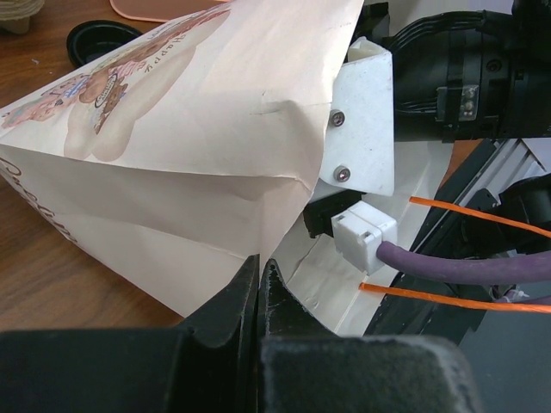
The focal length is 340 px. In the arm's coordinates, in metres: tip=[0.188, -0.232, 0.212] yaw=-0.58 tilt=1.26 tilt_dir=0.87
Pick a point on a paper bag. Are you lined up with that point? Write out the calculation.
Paper bag: pixel (198, 155)
Where the gripper would land if lowered straight down: (193, 310)
Offset right in the picture: about -0.036 m
Offset up in the picture: about 0.031 m
Picture right, in the arm's axes = (cos(yaw), sin(yaw)) = (cos(-0.58), sin(-0.58)) = (0.836, -0.548)
Picture up, in the arm's axes = (-sin(yaw), cos(yaw)) = (0.548, 0.836)
Move = offset right * picture right + offset up * picture up = -0.036 * (0.836, -0.548) + 0.031 * (0.548, 0.836) = (-0.013, 0.046) m
Target = tip + move = (0.188, -0.232) + (-0.013, 0.046) = (0.175, -0.186) m
Length of the move = sqrt((-0.013)^2 + 0.046^2) = 0.048 m
Lined up (within 0.02 m)? 0.048 >= 0.02, so no
